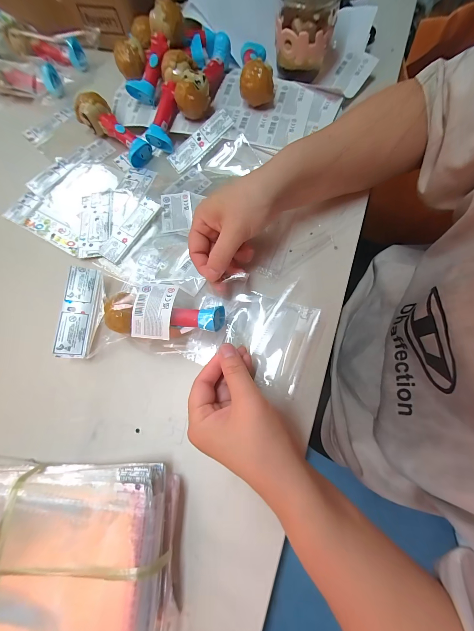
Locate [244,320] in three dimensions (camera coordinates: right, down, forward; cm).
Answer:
(0.9, 0.6, 28.4)

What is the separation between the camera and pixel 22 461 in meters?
0.245

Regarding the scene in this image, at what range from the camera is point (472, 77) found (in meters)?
0.217

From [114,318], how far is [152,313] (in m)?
0.046

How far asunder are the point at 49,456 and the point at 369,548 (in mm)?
296

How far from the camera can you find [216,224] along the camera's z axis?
24.4 cm

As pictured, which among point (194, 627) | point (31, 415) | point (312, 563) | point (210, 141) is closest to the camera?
point (312, 563)

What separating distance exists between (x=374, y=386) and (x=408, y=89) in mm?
334

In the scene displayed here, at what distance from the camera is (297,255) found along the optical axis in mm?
297

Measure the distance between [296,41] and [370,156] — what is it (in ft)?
0.650

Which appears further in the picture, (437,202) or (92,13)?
(92,13)

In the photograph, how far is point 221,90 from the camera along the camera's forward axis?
0.355m

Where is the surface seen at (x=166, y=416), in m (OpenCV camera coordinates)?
(-0.075, 0.108, 0.258)

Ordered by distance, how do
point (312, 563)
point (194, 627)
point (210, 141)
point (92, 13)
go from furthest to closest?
point (92, 13), point (210, 141), point (194, 627), point (312, 563)

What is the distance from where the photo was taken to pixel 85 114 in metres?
0.338

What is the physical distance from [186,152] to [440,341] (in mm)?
382

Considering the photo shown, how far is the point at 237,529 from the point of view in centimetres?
23.0

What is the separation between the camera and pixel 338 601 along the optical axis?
16.8 cm

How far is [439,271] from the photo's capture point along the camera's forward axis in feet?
0.981

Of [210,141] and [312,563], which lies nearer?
[312,563]

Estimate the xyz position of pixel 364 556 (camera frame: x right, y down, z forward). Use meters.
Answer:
(0.089, 0.169, 0.170)

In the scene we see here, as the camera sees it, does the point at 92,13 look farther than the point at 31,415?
Yes

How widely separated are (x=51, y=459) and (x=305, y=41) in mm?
576
